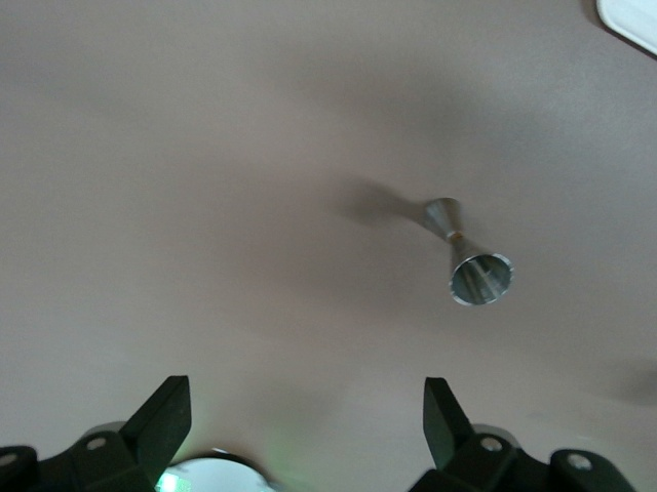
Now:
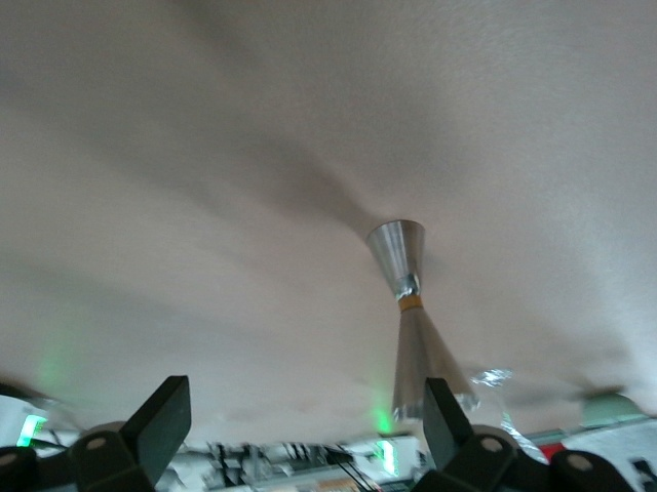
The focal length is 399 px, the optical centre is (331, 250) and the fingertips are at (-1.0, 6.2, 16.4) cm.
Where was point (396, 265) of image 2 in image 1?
[443, 224]
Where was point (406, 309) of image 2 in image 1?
[453, 241]
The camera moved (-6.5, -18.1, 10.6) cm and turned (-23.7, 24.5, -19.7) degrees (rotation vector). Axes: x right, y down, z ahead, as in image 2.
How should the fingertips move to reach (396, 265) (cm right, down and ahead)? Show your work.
Same point in image 1: (443, 224)
Lens distortion: small
With the camera's turn undone = (443, 224) rotated by (23.7, -24.5, 19.7) degrees = (305, 62)
Parallax in y = 62 − 265 = -203 px
Pixels from centre = 62 − 250 = -188 px
Depth = (focal length × move down − pixels from centre × move ahead) ÷ parallax = (399 × (-18.1) − (-188) × 10.6) ÷ (-203) = (-7221.9 − (-1992.8)) ÷ (-203) = -5229.1 ÷ (-203) = 25.8 cm
Right of the camera = (x − centre x) × depth ÷ focal length = (396 − 331) × 25.8 ÷ 399 = 4.2 cm
Down from the camera = (y − centre y) × depth ÷ focal length = (265 − 250) × 25.8 ÷ 399 = 1.0 cm
From the fingertips = (right, down, depth) − fingertips = (4.2, 1.0, 25.8) − (-1.0, 6.2, 16.4) = (5.2, -5.2, 9.4) cm
If I closed now, would that point be between the fingertips? no
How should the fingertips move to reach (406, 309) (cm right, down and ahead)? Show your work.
Same point in image 1: (453, 241)
Lens distortion: small
With the camera's turn undone = (453, 241) rotated by (23.7, -24.5, 19.7) degrees = (308, 84)
Parallax in y = 84 − 309 = -225 px
Pixels from centre = 84 − 250 = -166 px
Depth = (focal length × move down − pixels from centre × move ahead) ÷ parallax = (399 × (-18.1) − (-166) × 10.6) ÷ (-225) = (-7221.9 − (-1759.6)) ÷ (-225) = -5462.3 ÷ (-225) = 24.3 cm
Right of the camera = (x − centre x) × depth ÷ focal length = (406 − 331) × 24.3 ÷ 399 = 4.6 cm
Down from the camera = (y − centre y) × depth ÷ focal length = (309 − 250) × 24.3 ÷ 399 = 3.6 cm
From the fingertips = (right, down, depth) − fingertips = (4.6, 3.6, 24.3) − (-1.0, 6.2, 16.4) = (5.6, -2.6, 7.9) cm
If I closed now, would that point be between the fingertips? no
